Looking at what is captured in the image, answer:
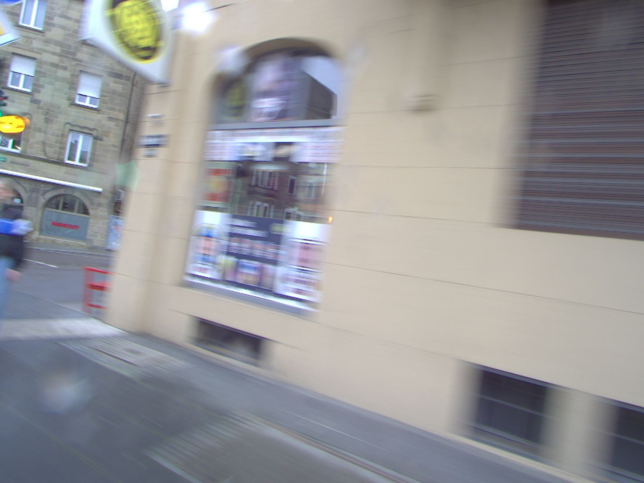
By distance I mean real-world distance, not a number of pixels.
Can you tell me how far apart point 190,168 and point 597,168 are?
4440 mm

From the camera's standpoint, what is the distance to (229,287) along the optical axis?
16.3 ft

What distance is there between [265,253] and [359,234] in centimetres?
132

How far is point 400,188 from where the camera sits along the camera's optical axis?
12.7 feet

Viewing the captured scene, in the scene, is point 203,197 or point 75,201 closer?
point 203,197

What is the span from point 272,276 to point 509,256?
2.53 meters

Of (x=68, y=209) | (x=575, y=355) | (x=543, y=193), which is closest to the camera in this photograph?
(x=575, y=355)

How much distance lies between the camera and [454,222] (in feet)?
11.9

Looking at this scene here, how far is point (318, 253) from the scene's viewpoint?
439cm

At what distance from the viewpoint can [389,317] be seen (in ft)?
12.4

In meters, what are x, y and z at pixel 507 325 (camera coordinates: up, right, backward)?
(-0.66, 1.51, -3.31)

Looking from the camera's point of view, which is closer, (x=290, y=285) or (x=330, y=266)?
(x=330, y=266)

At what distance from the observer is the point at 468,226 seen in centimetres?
355

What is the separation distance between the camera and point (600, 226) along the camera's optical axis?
3179mm

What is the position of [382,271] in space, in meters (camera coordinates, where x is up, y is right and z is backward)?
(-0.28, 0.58, -3.87)

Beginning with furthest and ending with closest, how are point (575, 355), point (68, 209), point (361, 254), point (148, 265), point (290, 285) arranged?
point (68, 209) > point (148, 265) > point (290, 285) > point (361, 254) > point (575, 355)

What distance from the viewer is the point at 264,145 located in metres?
5.00

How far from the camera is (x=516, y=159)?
3.52 m

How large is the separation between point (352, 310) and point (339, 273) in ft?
1.29

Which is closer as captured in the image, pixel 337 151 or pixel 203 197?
pixel 337 151

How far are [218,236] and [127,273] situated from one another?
1.44 meters

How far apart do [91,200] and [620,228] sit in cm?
2568

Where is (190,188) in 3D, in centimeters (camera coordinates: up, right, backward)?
(68, -177, -528)
